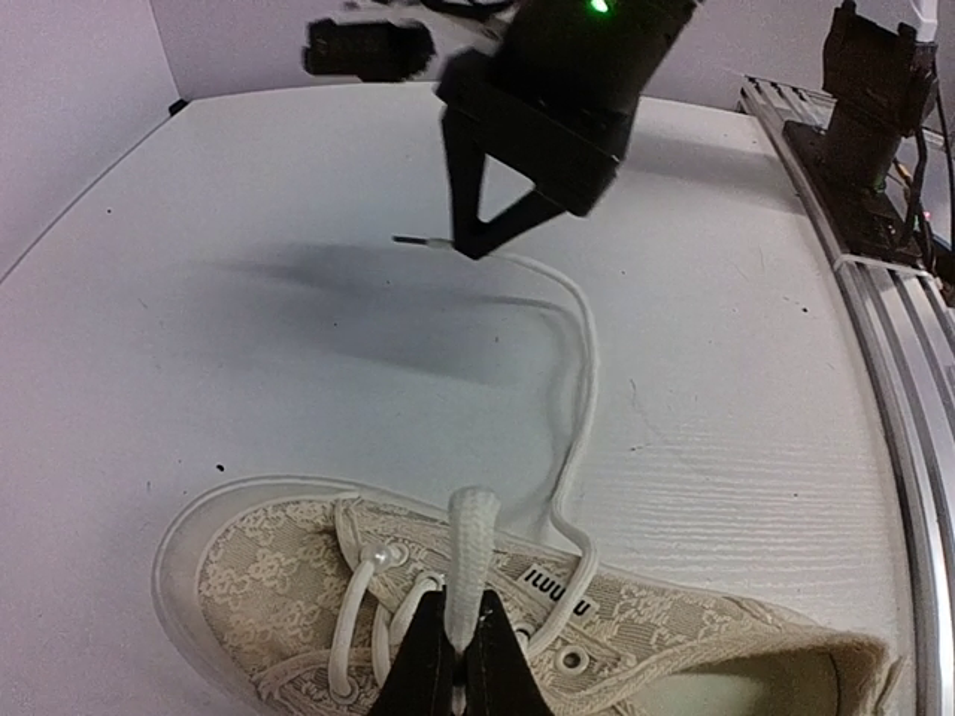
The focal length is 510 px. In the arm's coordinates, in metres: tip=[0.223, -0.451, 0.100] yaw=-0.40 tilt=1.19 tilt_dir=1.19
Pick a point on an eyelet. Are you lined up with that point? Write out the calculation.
Eyelet: pixel (572, 660)
Spot straight below the gripper: (483, 662)
Offset right in the picture: about 0.026 m
Offset up in the picture: about -0.007 m
Picture right, in the arm's axes = (cos(yaw), sin(yaw)) = (cos(-0.40), sin(-0.40)) = (0.921, -0.389)
Picture up, in the arm's axes = (-sin(yaw), cos(yaw)) = (0.389, 0.921)
Move = offset right * picture right + offset up * picture up = 0.026 * (0.921, -0.389) + (-0.007) * (0.389, 0.921) = (0.021, -0.017) m
Target = tip + move = (0.223, -0.451) + (0.021, -0.017) = (0.244, -0.468) m
Distance to move = sqrt(0.021^2 + (-0.017)^2) = 0.027 m
Lined up (within 0.02 m)? 0.027 >= 0.02, so no
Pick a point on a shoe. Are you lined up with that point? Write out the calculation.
Shoe: pixel (260, 560)
Spot straight below the gripper: (483, 662)
Offset right in the picture: about -0.072 m
Offset up in the picture: about 0.025 m
Picture right, in the arm's axes = (cos(yaw), sin(yaw)) = (cos(-0.40), sin(-0.40)) = (0.921, -0.389)
Picture up, in the arm's axes = (-sin(yaw), cos(yaw)) = (0.389, 0.921)
Move = offset right * picture right + offset up * picture up = -0.072 * (0.921, -0.389) + 0.025 * (0.389, 0.921) = (-0.057, 0.051) m
Target = tip + move = (0.223, -0.451) + (-0.057, 0.051) = (0.166, -0.400) m
Distance to move = sqrt((-0.057)^2 + 0.051^2) = 0.076 m
Lined up (within 0.02 m)? 0.076 >= 0.02, so no
